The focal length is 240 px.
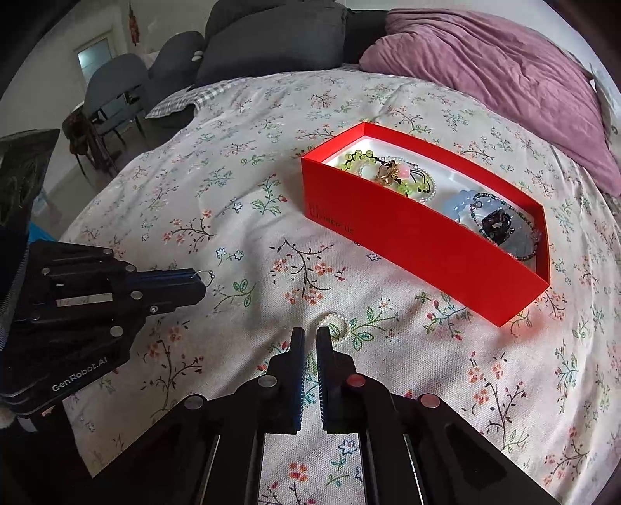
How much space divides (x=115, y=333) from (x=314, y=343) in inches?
4.23

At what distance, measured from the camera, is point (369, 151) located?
0.172 metres

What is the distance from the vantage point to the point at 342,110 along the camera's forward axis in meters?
0.324

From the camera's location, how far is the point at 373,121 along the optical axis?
0.288 m

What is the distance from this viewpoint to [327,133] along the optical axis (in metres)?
0.271

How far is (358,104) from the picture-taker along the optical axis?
0.313 metres

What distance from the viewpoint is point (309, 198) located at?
0.579ft

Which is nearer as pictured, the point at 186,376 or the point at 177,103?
the point at 186,376

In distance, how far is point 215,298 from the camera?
0.519ft

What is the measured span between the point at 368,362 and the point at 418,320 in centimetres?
4.1

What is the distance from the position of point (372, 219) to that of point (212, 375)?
5.51 inches

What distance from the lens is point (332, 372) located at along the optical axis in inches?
3.44

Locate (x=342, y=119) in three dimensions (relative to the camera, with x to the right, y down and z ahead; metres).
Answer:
(0.046, -0.227, 0.298)

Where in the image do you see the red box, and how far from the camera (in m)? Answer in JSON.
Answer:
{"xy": [408, 241], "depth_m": 0.141}

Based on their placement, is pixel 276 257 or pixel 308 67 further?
pixel 308 67

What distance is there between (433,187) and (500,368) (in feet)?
0.455

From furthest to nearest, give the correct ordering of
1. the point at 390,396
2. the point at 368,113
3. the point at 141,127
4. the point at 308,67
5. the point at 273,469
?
the point at 141,127 > the point at 308,67 > the point at 368,113 > the point at 273,469 > the point at 390,396

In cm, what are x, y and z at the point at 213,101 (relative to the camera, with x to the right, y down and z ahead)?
(-28.9, -50.6, 52.5)
